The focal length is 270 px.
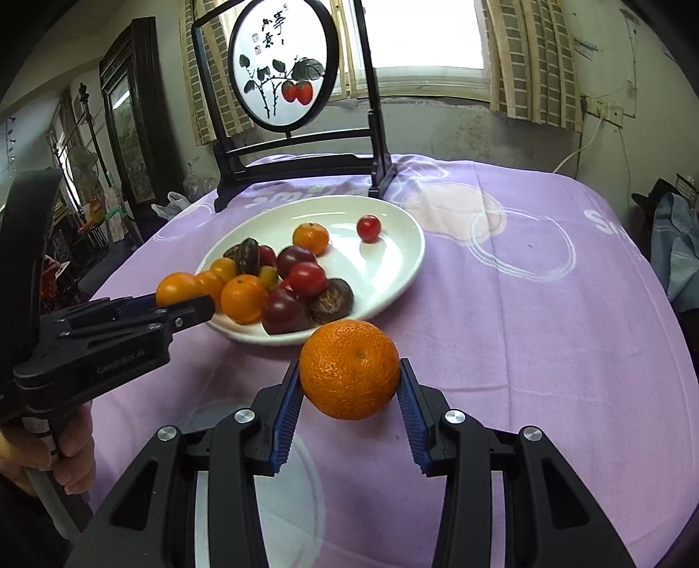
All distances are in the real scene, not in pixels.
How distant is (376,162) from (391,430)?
37.5cm

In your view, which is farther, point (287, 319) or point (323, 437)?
point (287, 319)

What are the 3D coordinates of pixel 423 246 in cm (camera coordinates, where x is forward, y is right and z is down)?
(24.4, 6.8, -4.8)

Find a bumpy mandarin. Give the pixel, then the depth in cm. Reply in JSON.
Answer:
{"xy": [350, 368], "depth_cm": 10.0}

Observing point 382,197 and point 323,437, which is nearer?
point 323,437

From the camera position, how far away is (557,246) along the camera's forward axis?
25.5cm

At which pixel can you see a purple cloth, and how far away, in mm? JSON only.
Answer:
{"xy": [546, 314], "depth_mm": 199}

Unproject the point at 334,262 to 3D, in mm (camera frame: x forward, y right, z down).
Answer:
(294, -18, -38)

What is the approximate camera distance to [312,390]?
4.00 inches

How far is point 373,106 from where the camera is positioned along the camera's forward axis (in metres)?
0.343

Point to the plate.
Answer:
(406, 257)

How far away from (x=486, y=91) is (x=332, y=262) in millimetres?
918

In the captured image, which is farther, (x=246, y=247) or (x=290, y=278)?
(x=246, y=247)

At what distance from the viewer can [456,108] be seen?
0.746m

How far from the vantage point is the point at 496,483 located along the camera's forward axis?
0.395ft

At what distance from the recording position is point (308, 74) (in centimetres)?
30.6

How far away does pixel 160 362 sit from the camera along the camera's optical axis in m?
0.097

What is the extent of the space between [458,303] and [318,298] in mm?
125

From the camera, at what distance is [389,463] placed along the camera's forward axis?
0.146 metres

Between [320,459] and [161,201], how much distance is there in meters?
1.654
